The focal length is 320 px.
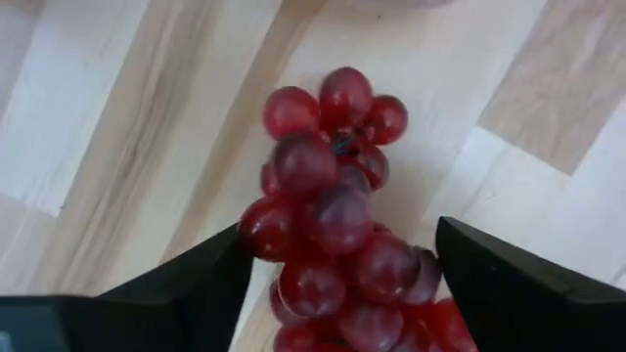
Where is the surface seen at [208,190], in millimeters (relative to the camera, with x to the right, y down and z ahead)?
(-44, 5, 135)

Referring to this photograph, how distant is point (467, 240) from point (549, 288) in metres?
0.027

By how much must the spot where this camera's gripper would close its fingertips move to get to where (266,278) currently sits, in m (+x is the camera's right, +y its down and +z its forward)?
(-0.031, 0.026, 0.030)

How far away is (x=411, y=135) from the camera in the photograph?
0.429 ft

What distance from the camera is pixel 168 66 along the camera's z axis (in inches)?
5.04

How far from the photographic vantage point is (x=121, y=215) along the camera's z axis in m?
0.136

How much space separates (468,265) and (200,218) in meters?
0.104

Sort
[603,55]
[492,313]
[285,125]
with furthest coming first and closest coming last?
[603,55] > [285,125] > [492,313]

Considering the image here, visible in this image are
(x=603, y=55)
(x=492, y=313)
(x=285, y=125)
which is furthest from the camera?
(x=603, y=55)

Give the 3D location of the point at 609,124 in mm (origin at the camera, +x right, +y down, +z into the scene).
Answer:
(123, -22, 130)

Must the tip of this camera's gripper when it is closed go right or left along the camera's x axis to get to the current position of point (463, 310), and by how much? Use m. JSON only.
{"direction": "right", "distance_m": 0.033}

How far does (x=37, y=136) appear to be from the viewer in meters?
0.132

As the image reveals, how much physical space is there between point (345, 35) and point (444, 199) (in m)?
0.080

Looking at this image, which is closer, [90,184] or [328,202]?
[328,202]

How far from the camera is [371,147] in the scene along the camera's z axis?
106mm

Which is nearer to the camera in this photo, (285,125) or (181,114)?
(285,125)

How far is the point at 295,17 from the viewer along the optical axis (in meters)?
0.125

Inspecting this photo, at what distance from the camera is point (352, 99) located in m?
0.100

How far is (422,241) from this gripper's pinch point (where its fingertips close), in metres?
0.047

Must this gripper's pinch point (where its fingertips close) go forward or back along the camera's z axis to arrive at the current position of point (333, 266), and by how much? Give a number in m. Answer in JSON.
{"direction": "back", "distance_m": 0.024}

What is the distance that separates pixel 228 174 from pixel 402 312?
8.5 centimetres

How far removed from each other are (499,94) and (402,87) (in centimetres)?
4.0

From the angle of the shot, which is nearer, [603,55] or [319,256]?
[319,256]

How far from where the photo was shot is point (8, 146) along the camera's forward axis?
5.23 inches

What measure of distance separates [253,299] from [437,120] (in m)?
0.111

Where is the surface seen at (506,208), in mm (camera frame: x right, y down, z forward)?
(83, 13, 135)

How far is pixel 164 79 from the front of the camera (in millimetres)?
129
